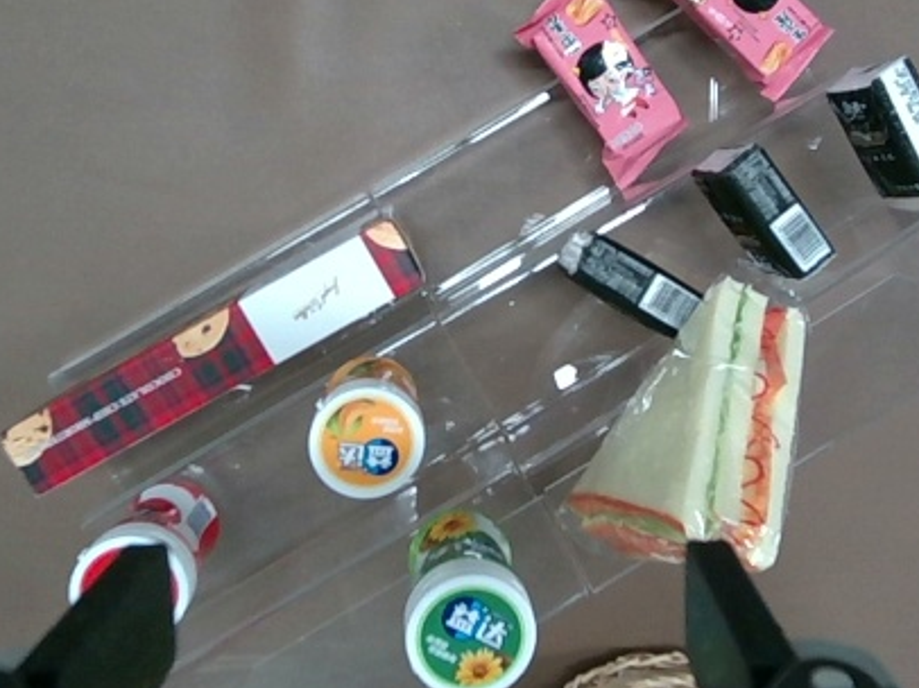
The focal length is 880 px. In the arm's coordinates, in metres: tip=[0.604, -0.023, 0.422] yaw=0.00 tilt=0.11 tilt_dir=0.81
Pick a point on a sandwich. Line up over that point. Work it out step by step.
Sandwich: at (691, 465)
Spot straight below the gripper: (434, 299)
Error right in the image ≈ 0.102 m
Error up in the image ≈ -0.045 m
Image right, in the arm's axes = (cos(yaw), sin(yaw)) = (cos(0.00), sin(0.00)) = (1.000, 0.000)
Image up, in the arm's axes = (-sin(yaw), cos(yaw)) = (0.000, 1.000)
Move = error right × image right + error up × image up = 0.102 × (1.000, 0.000) + (-0.045) × (0.000, 1.000) = (0.102, -0.045) m
New position = tip + move = (0.604, -0.023) + (0.102, -0.045) = (0.706, -0.068) m
Length of the move = √(0.102² + (-0.045)²) = 0.111 m
Lined up to begin with (within 0.02 m)? 0.111 ≥ 0.02, so no
